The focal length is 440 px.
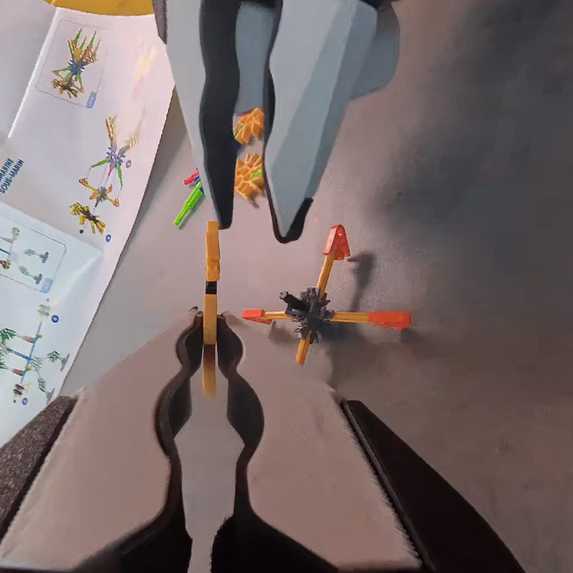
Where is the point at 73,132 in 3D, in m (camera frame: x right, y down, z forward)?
(-0.187, -0.128, 0.379)

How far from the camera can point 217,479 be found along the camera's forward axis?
0.623 feet

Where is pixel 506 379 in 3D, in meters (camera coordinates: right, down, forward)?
(0.065, 0.031, 0.144)

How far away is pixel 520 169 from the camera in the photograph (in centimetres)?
17.6

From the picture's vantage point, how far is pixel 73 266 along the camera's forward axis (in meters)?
0.36

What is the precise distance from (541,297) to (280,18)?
11.2cm

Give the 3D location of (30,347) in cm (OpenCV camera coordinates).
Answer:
(-22.6, 5.3, 34.8)

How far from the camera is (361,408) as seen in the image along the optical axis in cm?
9.6

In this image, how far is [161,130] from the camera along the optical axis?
1.155 ft

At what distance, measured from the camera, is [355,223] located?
0.692ft

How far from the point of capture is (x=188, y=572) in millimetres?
174

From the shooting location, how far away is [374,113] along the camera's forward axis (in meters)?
0.23

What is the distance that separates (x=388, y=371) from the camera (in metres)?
0.17
